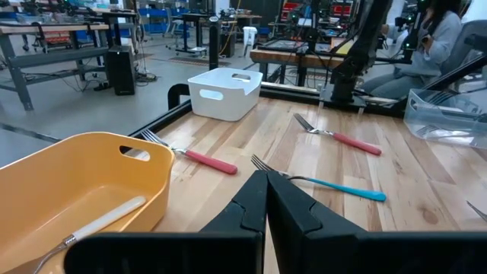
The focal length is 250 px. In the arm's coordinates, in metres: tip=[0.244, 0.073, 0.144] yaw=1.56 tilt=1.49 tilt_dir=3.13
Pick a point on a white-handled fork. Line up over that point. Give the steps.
White-handled fork: pixel (99, 223)
Going straight down, the gripper lands: below the image
Error right in the image ≈ -0.167 m
Error up in the image ≈ 0.116 m
Image right, in the arm's axes = (cos(yaw), sin(yaw)) = (cos(1.56), sin(1.56)) = (0.011, 1.000)
Image up, in the arm's axes = (-sin(yaw), cos(yaw)) = (-1.000, 0.011)
Move = error right × image right + error up × image up = -0.167 × (0.011, 1.000) + 0.116 × (-1.000, 0.011) = (-0.118, -0.166) m
New position = tip + move = (0.244, 0.073) + (-0.118, -0.166) = (0.126, -0.093) m
Length of the move = √((-0.118)² + (-0.166)²) = 0.204 m
Already lined up (within 0.02 m)? 0.204 ≥ 0.02, so no
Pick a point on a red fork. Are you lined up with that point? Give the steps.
Red fork: pixel (193, 155)
Going straight down, the gripper lands: below the image
Error right in the image ≈ -0.091 m
Error up in the image ≈ 0.272 m
Image right, in the arm's axes = (cos(yaw), sin(yaw)) = (cos(1.56), sin(1.56)) = (0.011, 1.000)
Image up, in the arm's axes = (-sin(yaw), cos(yaw)) = (-1.000, 0.011)
Move = error right × image right + error up × image up = -0.091 × (0.011, 1.000) + 0.272 × (-1.000, 0.011) = (-0.273, -0.088) m
New position = tip + move = (0.244, 0.073) + (-0.273, -0.088) = (-0.029, -0.015) m
Length of the move = √((-0.273)² + (-0.088)²) = 0.287 m
Lined up (within 0.02 m)? 0.287 ≥ 0.02, so no
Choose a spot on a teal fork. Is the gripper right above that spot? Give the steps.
Teal fork: pixel (319, 181)
Going straight down, the gripper lands: below the image
Error right in the image ≈ 0.108 m
Error up in the image ≈ 0.216 m
Image right, in the arm's axes = (cos(yaw), sin(yaw)) = (cos(1.56), sin(1.56)) = (0.011, 1.000)
Image up, in the arm's axes = (-sin(yaw), cos(yaw)) = (-1.000, 0.011)
Move = error right × image right + error up × image up = 0.108 × (0.011, 1.000) + 0.216 × (-1.000, 0.011) = (-0.215, 0.110) m
New position = tip + move = (0.244, 0.073) + (-0.215, 0.110) = (0.029, 0.183) m
Length of the move = √((-0.215)² + 0.110²) = 0.242 m
Lined up (within 0.02 m)? 0.242 ≥ 0.02, so no
